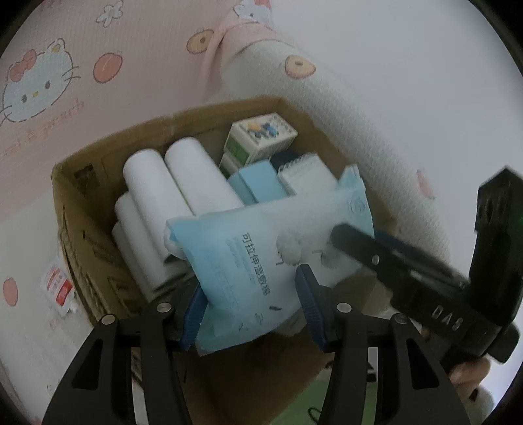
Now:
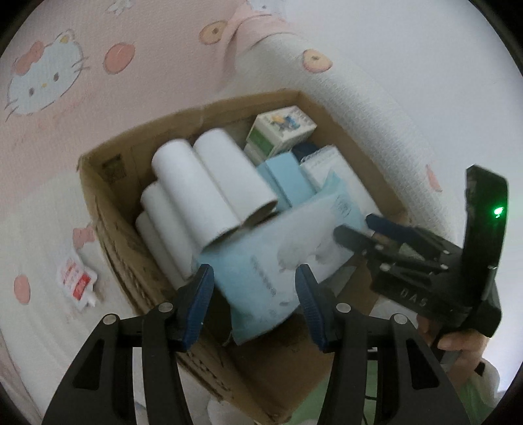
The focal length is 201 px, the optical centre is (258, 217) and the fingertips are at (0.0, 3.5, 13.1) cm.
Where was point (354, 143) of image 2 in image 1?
[337, 150]
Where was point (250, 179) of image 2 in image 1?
[218, 189]
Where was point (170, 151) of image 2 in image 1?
[138, 161]
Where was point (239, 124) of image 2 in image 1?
[214, 133]
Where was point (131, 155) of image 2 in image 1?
[102, 165]
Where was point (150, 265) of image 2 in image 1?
[119, 274]
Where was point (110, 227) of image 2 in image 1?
[75, 234]
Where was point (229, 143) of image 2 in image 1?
[199, 151]
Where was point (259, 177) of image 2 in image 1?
[228, 186]
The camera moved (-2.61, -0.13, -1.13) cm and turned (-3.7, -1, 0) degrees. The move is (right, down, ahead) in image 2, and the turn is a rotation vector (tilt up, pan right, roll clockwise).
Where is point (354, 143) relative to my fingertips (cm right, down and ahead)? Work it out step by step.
In image 1: (337, 150)
Lens distortion: too large to triangulate
Depth ≈ 25.5 cm
Right of the camera ≈ 13.9 cm
Down from the camera ≈ -10.8 cm
Offset = (right, down, depth) − fingertips = (13.9, -10.8, 25.5) − (0.0, 3.5, 13.1) = (13.9, -14.3, 12.4) cm
Would closing now pinch that exact spot? no
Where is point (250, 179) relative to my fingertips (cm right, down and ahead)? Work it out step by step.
In image 1: (218, 189)
Lens distortion: small
With the camera's turn undone = (218, 189) rotated by (3.7, 1, 0) degrees = (221, 176)
Parallax in x = 221 − 250 = -29 px
Pixels from centre = 221 − 258 = -37 px
Depth = (focal length × move right − pixels from centre × move ahead) ÷ parallax = (201 × (-2.61) − (-37) × (-1.13)) ÷ (-29) = (-524.61 − 41.81) ÷ (-29) = -566.42 ÷ (-29) = 19.5 cm
Right of the camera = (x − centre x) × depth ÷ focal length = (250 − 258) × 19.5 ÷ 201 = -0.8 cm
Down from the camera = (y − centre y) × depth ÷ focal length = (179 − 217) × 19.5 ÷ 201 = -3.7 cm
Offset = (right, down, depth) − fingertips = (-0.8, -3.7, 19.5) − (0.0, 3.5, 13.1) = (-0.8, -7.2, 6.4) cm
Would closing now pinch that exact spot? no
